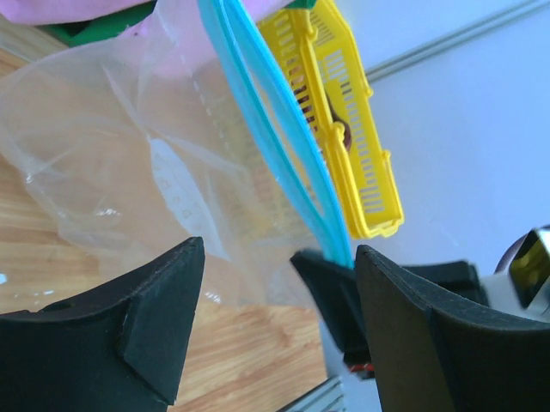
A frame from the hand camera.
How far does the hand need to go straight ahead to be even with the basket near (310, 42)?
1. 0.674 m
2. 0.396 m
2
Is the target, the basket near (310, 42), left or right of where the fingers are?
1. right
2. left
1
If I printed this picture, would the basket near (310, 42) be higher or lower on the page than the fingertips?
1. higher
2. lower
1
